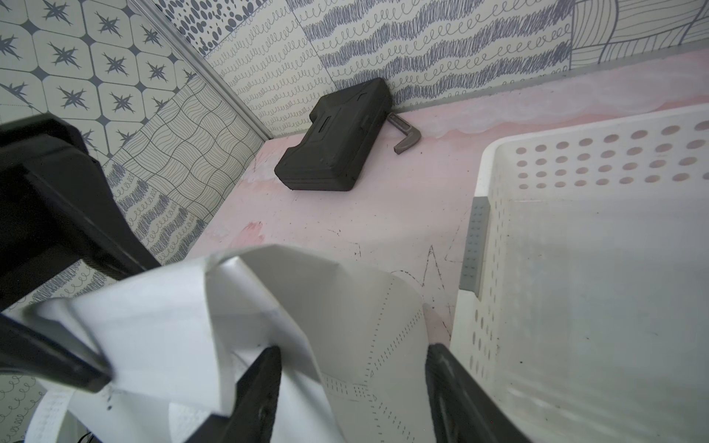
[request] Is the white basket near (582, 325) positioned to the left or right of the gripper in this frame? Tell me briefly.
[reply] Right!
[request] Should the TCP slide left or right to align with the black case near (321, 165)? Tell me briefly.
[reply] Left, no doubt.
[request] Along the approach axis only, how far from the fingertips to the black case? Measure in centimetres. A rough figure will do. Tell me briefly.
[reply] Roughly 36 cm.
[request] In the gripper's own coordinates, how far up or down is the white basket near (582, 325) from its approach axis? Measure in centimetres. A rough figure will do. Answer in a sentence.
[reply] Shift 8 cm down.
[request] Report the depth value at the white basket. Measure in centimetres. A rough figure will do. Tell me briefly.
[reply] 20 cm, roughly.
